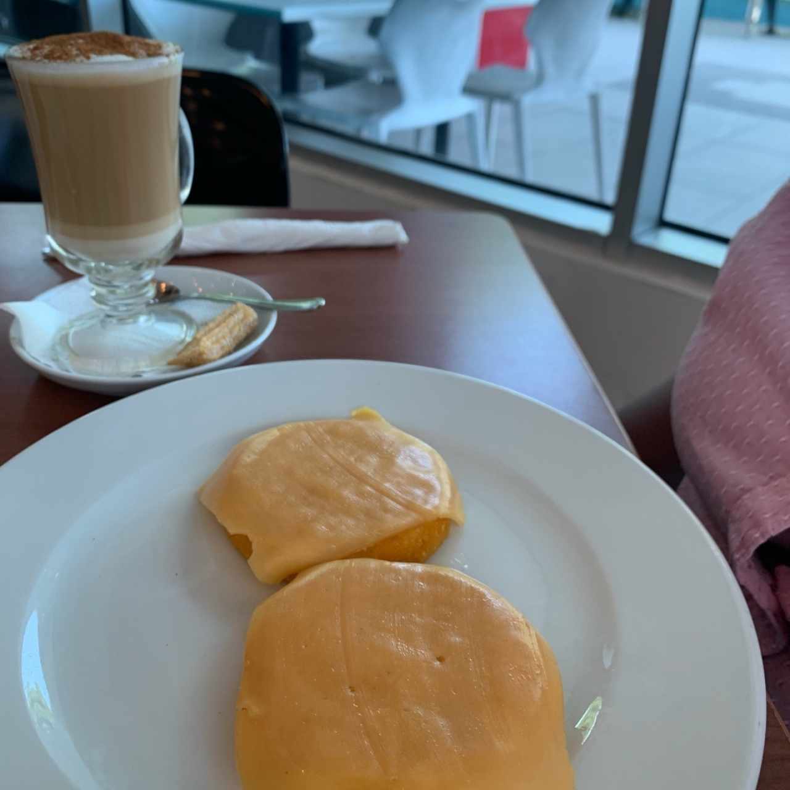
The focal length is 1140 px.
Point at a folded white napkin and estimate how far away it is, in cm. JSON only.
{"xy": [288, 236], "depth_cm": 62.2}
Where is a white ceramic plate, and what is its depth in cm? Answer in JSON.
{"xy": [196, 308], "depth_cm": 55.0}
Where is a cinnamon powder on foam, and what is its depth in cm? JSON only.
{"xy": [92, 48], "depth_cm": 48.7}
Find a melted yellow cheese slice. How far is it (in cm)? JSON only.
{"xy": [332, 494], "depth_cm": 42.0}
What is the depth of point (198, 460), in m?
0.447
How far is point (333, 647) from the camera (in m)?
0.368
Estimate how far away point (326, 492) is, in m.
0.420
